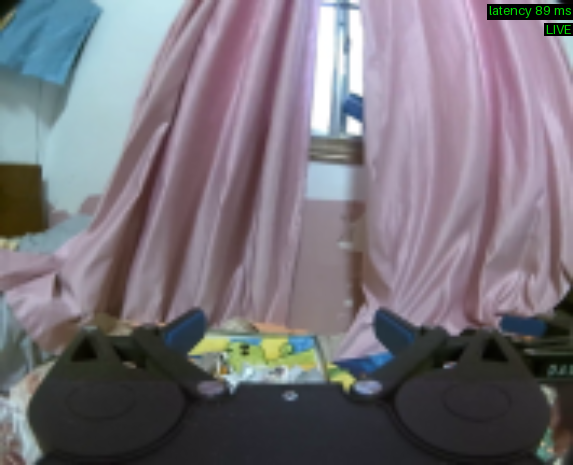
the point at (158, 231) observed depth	633 millimetres.
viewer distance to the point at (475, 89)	588 millimetres.
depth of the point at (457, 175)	671 millimetres.
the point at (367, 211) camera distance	676 millimetres.
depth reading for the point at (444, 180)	698 millimetres.
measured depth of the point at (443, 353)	80 millimetres.
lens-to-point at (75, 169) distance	965 millimetres.
